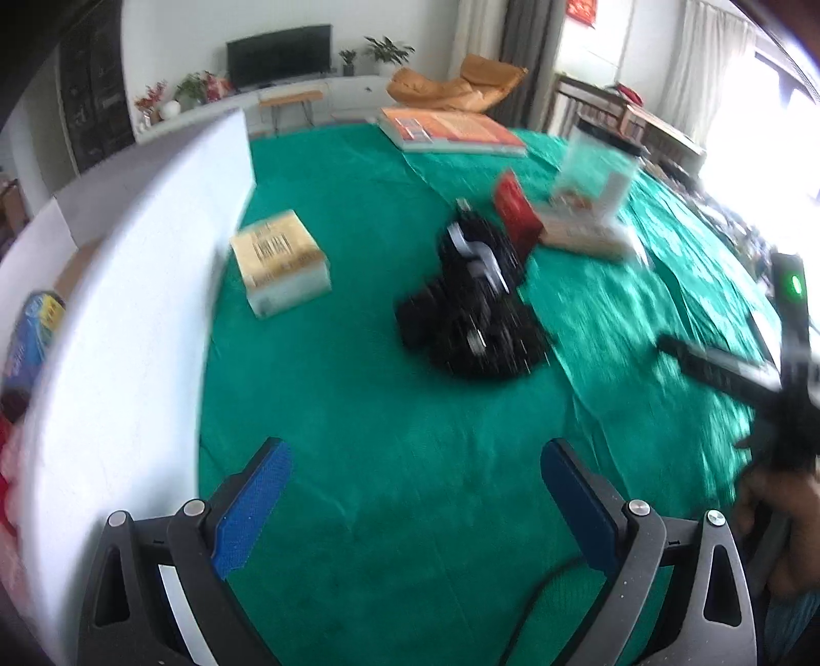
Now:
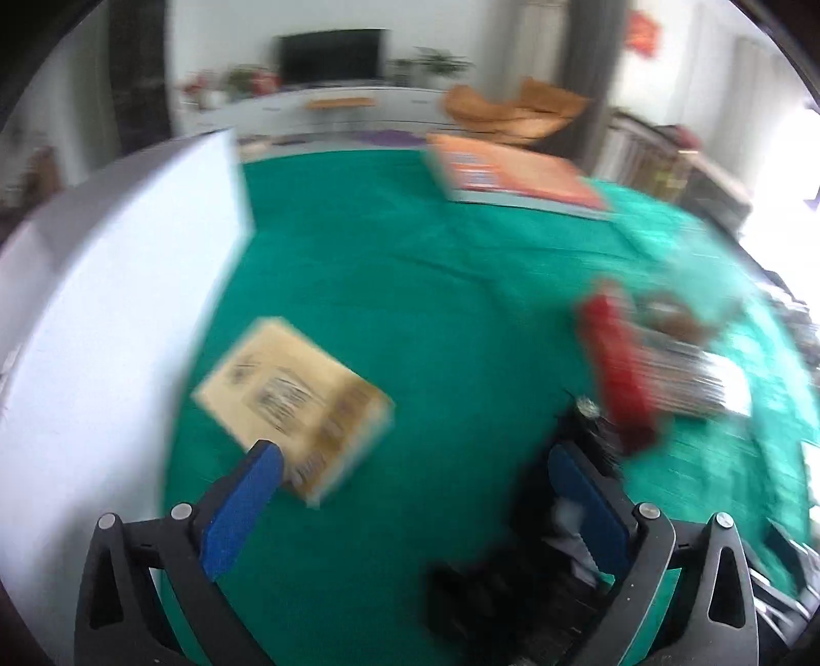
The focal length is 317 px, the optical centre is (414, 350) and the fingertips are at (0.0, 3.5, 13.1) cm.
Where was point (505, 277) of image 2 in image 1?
[443, 187]
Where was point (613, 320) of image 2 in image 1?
[512, 189]
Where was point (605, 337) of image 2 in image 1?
[506, 198]
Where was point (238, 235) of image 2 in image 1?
[250, 183]
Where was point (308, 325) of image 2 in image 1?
[306, 215]
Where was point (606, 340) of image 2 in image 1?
[506, 200]
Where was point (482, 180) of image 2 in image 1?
[421, 133]
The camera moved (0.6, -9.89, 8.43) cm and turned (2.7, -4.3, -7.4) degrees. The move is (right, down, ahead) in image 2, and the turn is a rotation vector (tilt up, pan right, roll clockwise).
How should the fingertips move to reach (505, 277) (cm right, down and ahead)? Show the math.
In image 1: (443, 187)
Lens distortion: too large to triangulate
Estimated depth ~ 21.7 cm
Right of the camera ~ 6.5 cm
Down from the camera ~ -5.3 cm
From the fingertips = (right, down, depth) - fingertips = (6.5, -5.3, 21.7) - (0.0, 3.5, 13.1) = (6.5, -8.8, 8.6) cm
Between the fingers? no
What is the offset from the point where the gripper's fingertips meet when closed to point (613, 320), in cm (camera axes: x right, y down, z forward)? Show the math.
In image 1: (512, 189)
Lens distortion: too large to triangulate
Estimated depth ~ 15.7 cm
Right of the camera ~ 11.6 cm
Down from the camera ~ -1.7 cm
From the fingertips = (right, down, depth) - fingertips = (11.6, -1.7, 15.7) - (0.0, 3.5, 13.1) = (11.6, -5.2, 2.6) cm
Between the fingers? no
